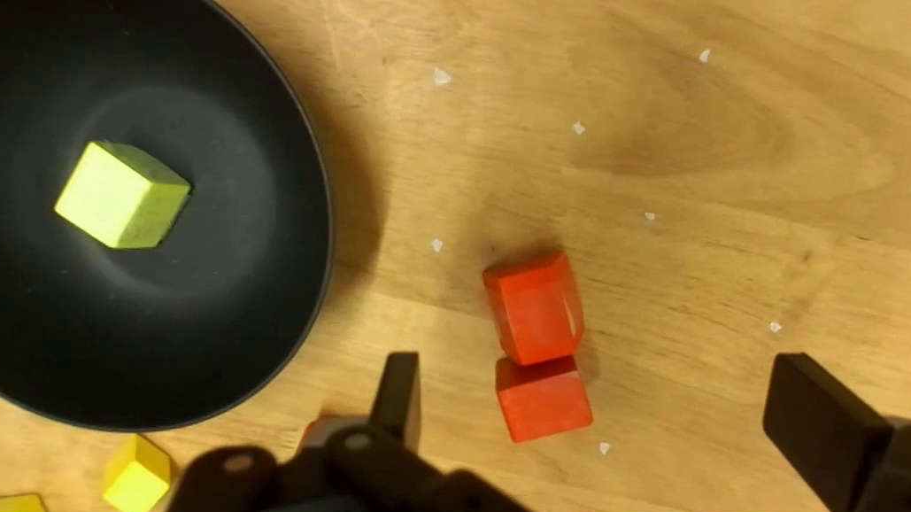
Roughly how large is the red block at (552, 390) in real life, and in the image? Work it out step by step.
Real size ~ 3.6 cm
Opposite edges: (500, 403), (583, 383)
Apparent size = sqrt((583 - 500)**2 + (403 - 383)**2) = 85 px
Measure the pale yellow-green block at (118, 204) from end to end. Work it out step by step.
Real size ~ 4.1 cm
Opposite edges: (98, 240), (147, 154)
Apparent size = sqrt((147 - 98)**2 + (240 - 154)**2) = 99 px
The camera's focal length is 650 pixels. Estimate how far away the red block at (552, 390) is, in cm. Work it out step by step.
Depth = focal length * real size / apparent size = 650 * 3.6 / 85 = 27.5 cm
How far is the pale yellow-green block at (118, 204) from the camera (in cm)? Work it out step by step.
Depth = focal length * real size / apparent size = 650 * 4.1 / 99 = 26.9 cm
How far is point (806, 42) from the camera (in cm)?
27.0
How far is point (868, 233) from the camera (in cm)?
29.2
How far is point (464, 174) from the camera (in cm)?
28.8
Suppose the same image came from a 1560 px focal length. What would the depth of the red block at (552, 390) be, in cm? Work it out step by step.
Depth = focal length * real size / apparent size = 1560 * 3.6 / 85 = 66.1 cm
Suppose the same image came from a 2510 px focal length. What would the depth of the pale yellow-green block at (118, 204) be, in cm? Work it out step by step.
Depth = focal length * real size / apparent size = 2510 * 4.1 / 99 = 103.9 cm
